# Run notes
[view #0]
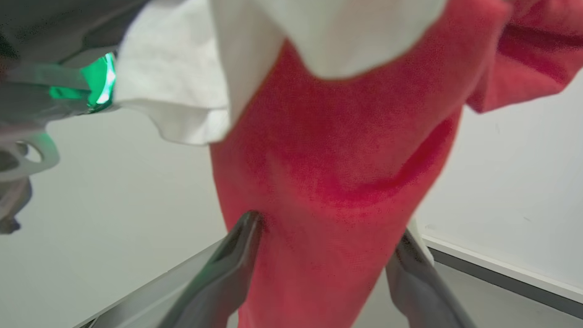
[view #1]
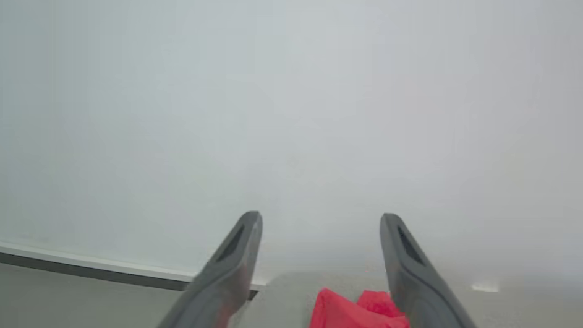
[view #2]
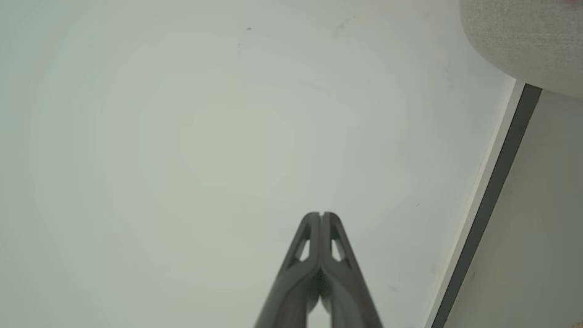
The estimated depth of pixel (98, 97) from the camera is 62 centimeters.
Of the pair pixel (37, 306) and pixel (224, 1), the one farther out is pixel (37, 306).
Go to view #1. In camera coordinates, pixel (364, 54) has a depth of 52 centimeters.
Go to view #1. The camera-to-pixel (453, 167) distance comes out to 57 centimeters.
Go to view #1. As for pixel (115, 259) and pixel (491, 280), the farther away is pixel (115, 259).
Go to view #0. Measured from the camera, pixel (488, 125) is 56 centimeters away.
